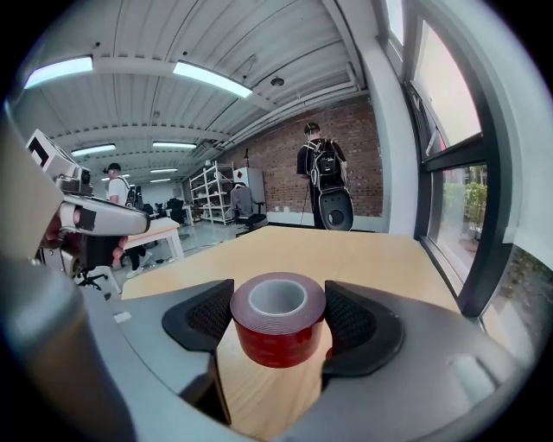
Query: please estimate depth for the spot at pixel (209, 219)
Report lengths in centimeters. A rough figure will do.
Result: 502 cm from the camera.
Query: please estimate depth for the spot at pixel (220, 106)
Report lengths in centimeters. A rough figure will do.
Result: 218 cm from the camera.
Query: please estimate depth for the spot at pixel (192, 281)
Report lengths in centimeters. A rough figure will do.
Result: 25 cm from the camera.
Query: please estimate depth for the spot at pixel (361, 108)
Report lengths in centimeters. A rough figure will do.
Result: 164 cm from the camera.
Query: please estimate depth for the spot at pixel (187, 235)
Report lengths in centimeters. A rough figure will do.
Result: 322 cm from the camera.
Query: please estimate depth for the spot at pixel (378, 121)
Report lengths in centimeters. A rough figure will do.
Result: 135 cm from the camera.
